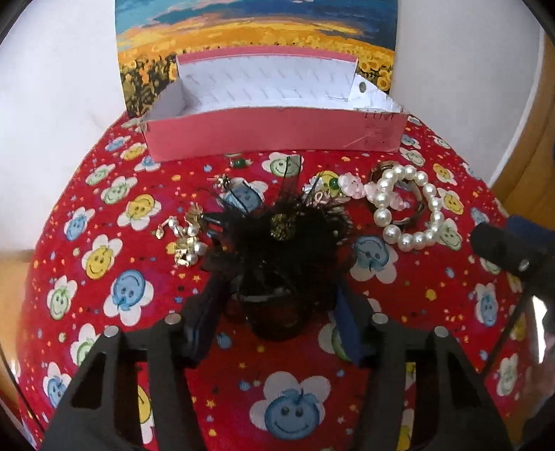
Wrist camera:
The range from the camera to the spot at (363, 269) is 13 centimetres.
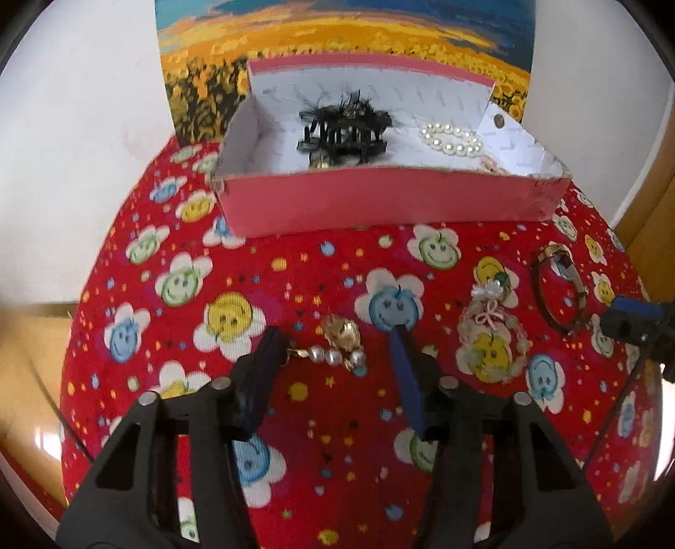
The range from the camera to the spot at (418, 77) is 21 centimetres.
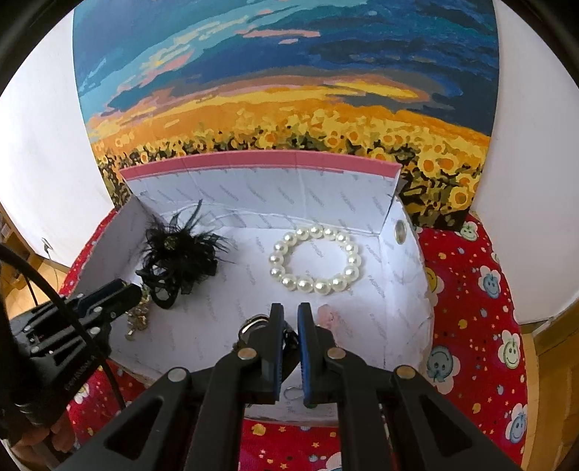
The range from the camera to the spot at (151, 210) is 24 centimetres.
